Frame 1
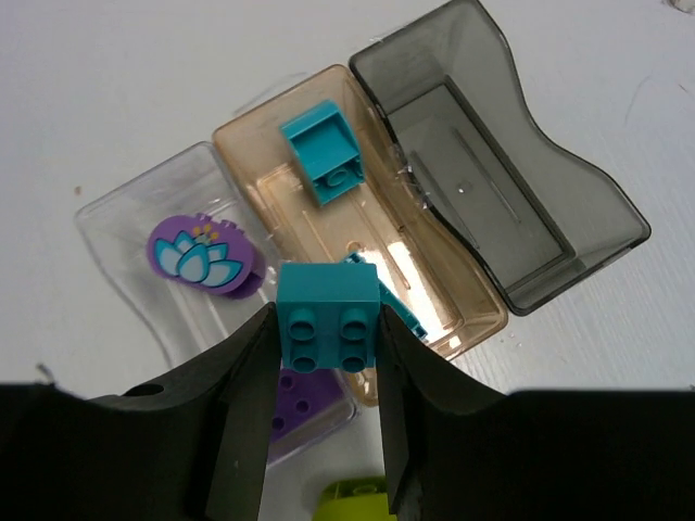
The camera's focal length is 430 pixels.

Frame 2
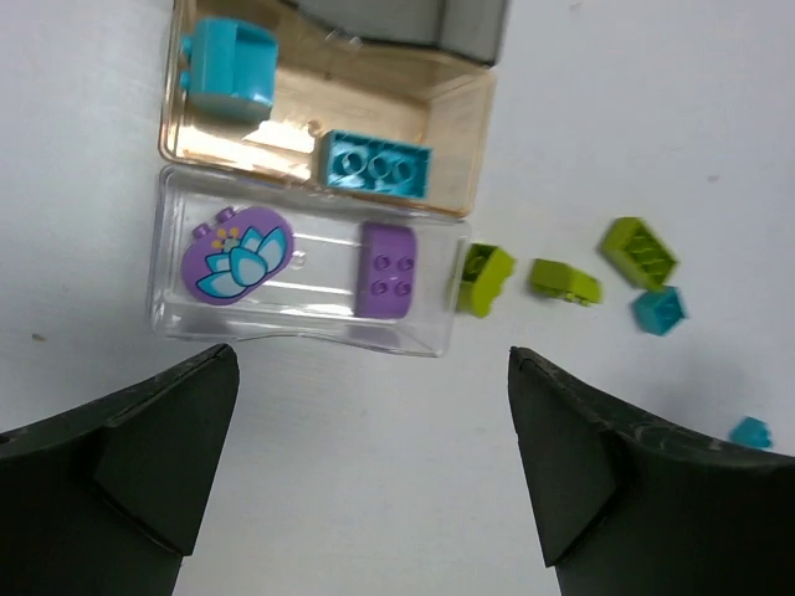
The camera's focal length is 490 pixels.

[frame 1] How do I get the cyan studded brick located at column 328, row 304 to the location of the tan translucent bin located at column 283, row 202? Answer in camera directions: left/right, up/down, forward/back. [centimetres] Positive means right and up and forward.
-3.6, 5.4, 15.3

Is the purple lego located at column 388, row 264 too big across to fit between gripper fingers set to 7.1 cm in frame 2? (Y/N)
N.

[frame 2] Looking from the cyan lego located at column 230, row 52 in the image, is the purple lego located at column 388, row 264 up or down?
down

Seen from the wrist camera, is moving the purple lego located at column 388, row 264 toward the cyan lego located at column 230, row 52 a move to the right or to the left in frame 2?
left

